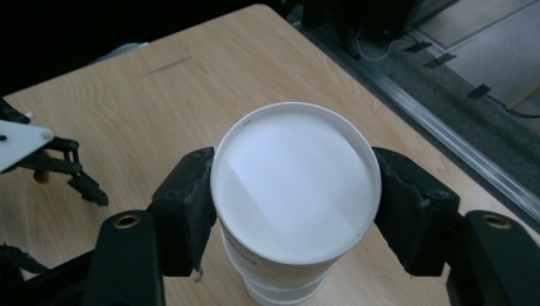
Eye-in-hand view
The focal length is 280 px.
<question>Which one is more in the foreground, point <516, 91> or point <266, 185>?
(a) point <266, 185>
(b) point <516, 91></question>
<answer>a</answer>
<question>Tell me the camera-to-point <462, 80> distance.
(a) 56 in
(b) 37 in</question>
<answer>a</answer>
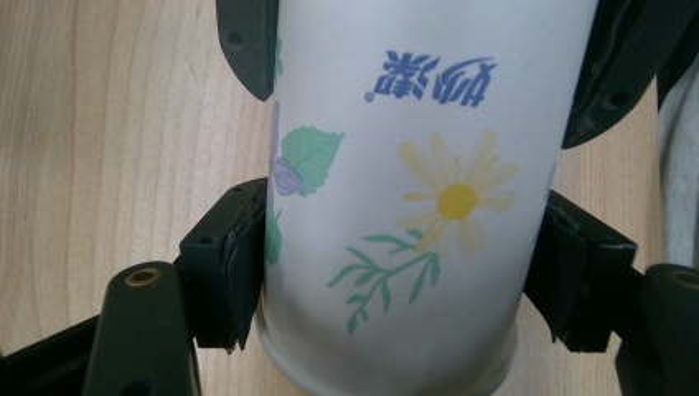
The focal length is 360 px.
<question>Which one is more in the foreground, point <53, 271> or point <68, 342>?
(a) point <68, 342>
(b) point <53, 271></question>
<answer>a</answer>
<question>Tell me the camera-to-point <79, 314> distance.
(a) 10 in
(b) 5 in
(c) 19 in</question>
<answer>b</answer>
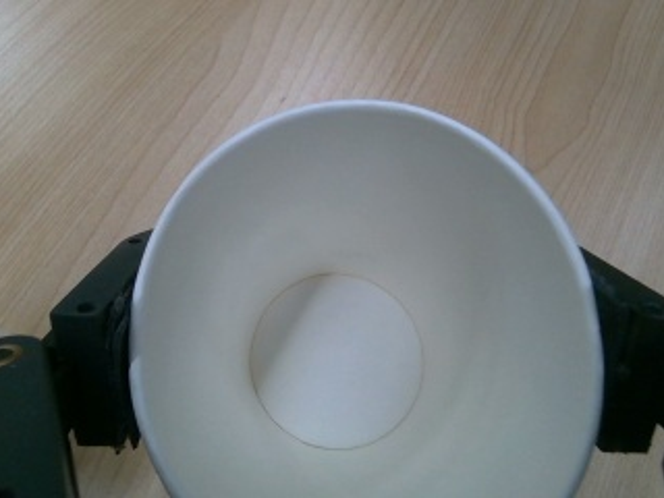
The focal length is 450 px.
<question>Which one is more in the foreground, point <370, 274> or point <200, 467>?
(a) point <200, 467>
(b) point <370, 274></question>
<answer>a</answer>
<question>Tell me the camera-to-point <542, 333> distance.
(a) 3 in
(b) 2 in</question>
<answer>a</answer>
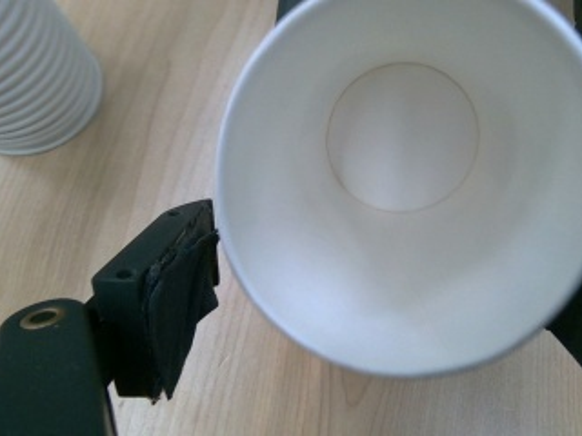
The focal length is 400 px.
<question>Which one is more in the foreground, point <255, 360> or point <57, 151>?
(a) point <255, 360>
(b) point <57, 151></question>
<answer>a</answer>
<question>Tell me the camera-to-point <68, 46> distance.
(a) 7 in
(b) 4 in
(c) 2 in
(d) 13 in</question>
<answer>a</answer>
